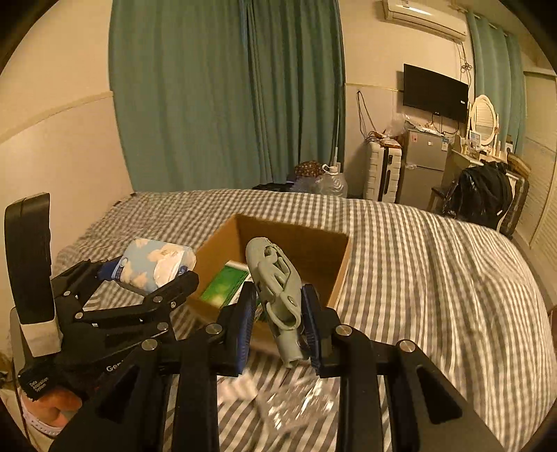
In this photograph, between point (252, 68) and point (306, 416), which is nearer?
point (306, 416)

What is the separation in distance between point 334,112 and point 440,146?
1086mm

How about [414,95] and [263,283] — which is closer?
[263,283]

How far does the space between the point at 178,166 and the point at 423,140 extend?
1822 mm

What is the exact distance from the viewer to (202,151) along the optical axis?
4.351 ft

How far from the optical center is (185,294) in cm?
14.5

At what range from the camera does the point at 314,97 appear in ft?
6.052

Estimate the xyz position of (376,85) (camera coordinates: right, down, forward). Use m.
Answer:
(0.924, -1.394, 1.509)

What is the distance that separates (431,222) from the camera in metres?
0.476

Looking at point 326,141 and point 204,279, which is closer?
point 204,279

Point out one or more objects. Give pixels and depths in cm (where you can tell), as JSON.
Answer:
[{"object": "green packet", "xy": [222, 286], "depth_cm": 30.2}, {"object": "tissue pack", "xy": [153, 264], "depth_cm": 15.6}, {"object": "grey-green plastic clip", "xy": [276, 284]}, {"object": "box", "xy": [313, 243], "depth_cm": 35.8}]

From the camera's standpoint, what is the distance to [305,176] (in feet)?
6.953

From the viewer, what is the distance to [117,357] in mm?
73

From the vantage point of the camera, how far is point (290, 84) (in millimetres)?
1778

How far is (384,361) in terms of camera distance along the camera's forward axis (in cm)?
6.1

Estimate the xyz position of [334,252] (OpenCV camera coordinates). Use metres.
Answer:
(0.093, 0.031, 0.347)

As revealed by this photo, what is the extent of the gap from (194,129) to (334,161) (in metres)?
1.427

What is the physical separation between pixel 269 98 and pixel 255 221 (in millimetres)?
2036
